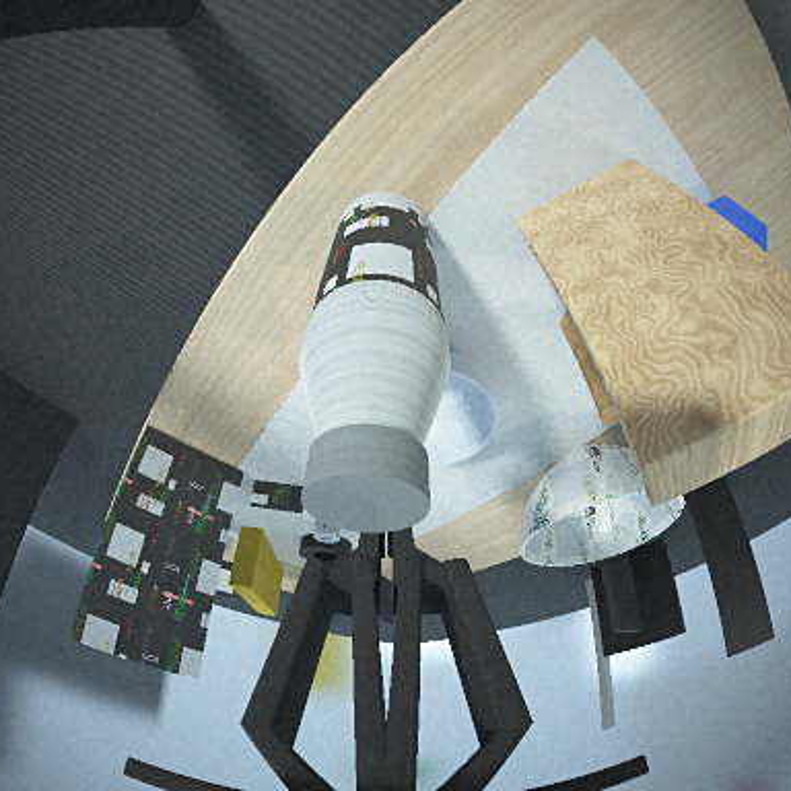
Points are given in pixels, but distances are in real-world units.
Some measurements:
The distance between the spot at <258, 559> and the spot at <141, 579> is 215 mm.
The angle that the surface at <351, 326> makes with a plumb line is 19 deg.
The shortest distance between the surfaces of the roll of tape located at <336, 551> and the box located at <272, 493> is 108 mm.
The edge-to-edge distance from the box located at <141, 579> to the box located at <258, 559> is 74 mm.
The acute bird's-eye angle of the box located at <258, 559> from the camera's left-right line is 85 deg.
